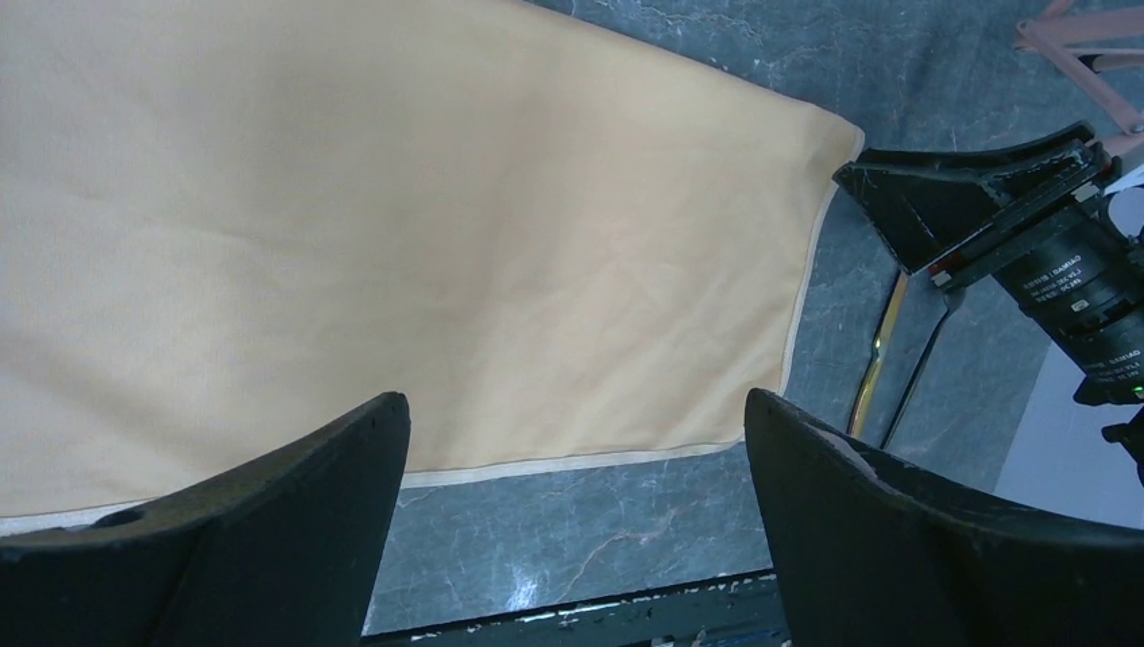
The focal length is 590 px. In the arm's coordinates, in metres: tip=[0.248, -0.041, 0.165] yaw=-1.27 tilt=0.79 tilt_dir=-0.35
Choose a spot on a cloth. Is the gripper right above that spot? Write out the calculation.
Cloth: pixel (443, 201)
Where the gripper would land: (404, 288)
Offset right in the picture ≈ 0.021 m
Offset up in the picture ≈ 0.040 m
Picture right, in the arm's axes = (cos(yaw), sin(yaw)) = (cos(-1.27), sin(-1.27)) = (0.296, -0.955)
Picture up, in the arm's axes = (-sin(yaw), cos(yaw)) = (0.955, 0.296)
Move = offset right · picture right + offset up · picture up = 0.021 · (0.296, -0.955) + 0.040 · (0.955, 0.296) = (0.044, -0.008) m
Goal = tip + move = (0.248, -0.041) + (0.044, -0.008) = (0.292, -0.049) m
Length of the move = √(0.044² + (-0.008)²) = 0.045 m
Lined up (within 0.02 m)? 0.045 ≥ 0.02, so no
